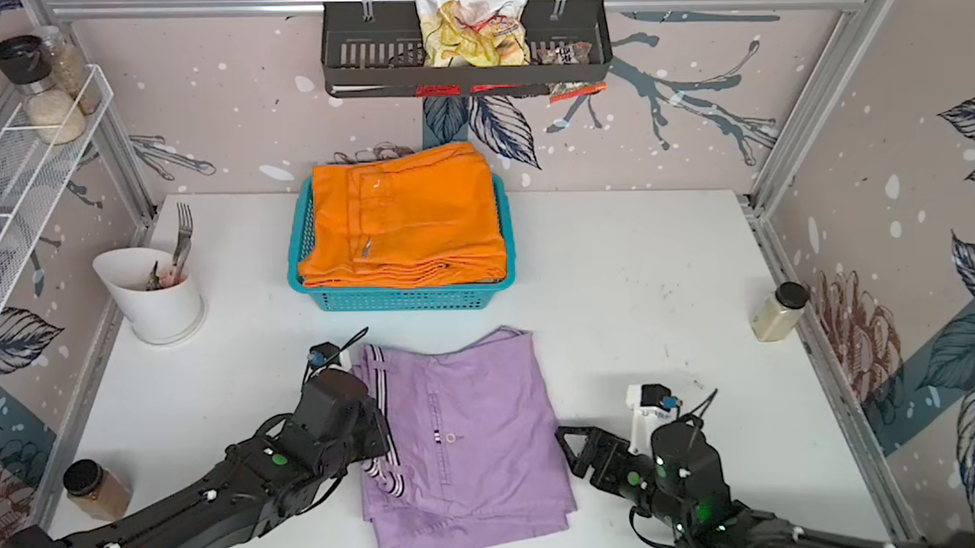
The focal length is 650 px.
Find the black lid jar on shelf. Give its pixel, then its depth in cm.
(28, 60), 79.2 cm
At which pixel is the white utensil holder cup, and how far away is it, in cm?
(158, 294), 96.0 cm
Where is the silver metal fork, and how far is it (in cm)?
(182, 246), 103.2 cm
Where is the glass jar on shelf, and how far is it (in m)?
(67, 61), 0.865 m
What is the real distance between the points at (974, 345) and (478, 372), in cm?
62.7
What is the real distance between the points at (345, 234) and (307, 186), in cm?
13.4
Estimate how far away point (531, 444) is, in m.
0.901
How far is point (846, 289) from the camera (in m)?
1.042
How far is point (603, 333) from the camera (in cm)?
103.4
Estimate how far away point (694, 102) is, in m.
1.148
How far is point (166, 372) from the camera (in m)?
1.012
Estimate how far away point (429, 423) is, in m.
0.919
